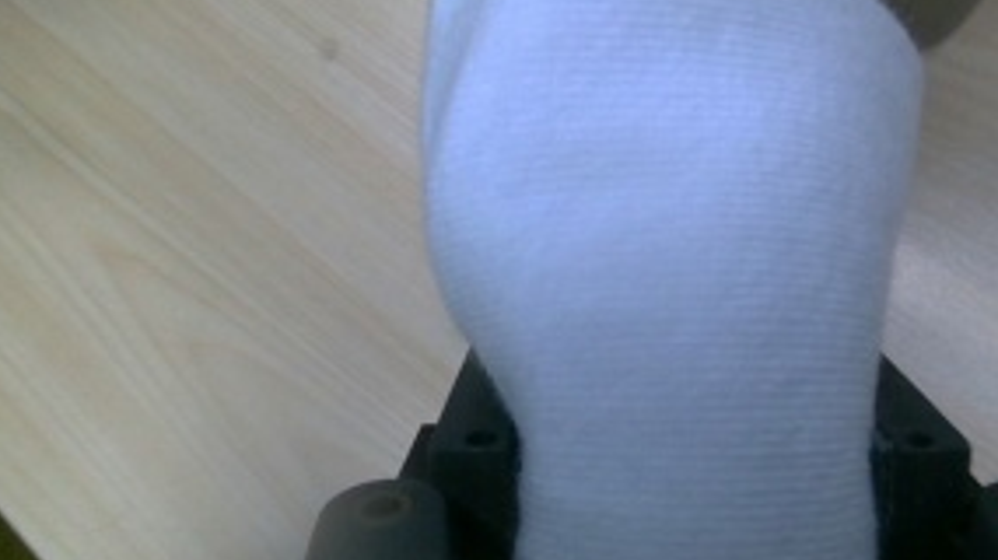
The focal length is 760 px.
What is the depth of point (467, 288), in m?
0.079
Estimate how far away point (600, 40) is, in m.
0.071
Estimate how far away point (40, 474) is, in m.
0.200
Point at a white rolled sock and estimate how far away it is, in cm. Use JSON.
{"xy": [670, 267], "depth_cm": 7.0}
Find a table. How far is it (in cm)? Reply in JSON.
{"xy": [120, 232], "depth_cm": 20.3}
